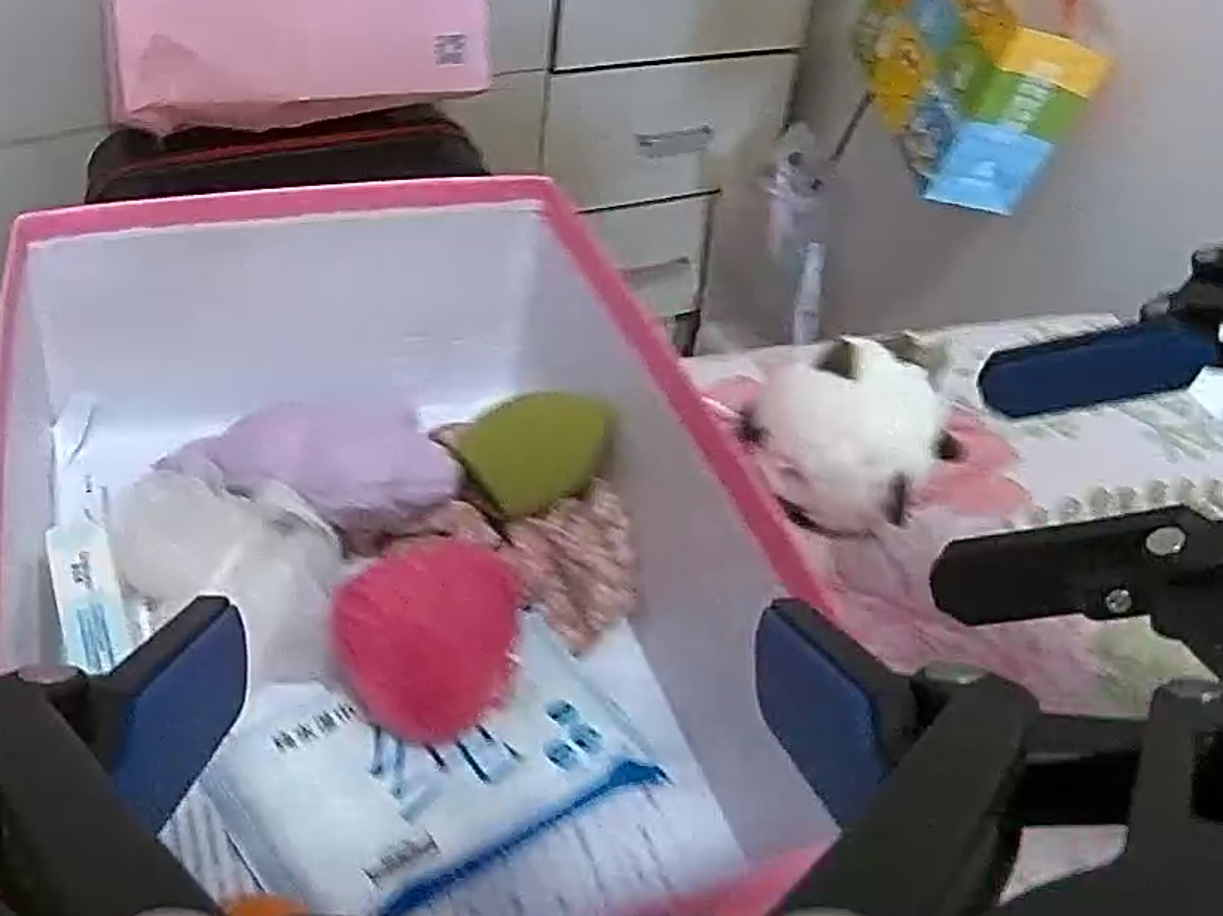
Input: Should someone behind the camera, looking the same way, grab the white plush cat near 850,424 with their right or left hand to avoid reaching across their body?
Output: Right
Input: If the image is covered over from the bottom upward, is the white plush cat near 850,424 hidden before the pink fluffy ball near 426,632?
Output: No
Input: Turn this picture through a full turn: is the white plush cat near 850,424 then on the left or right of it?
Output: Right
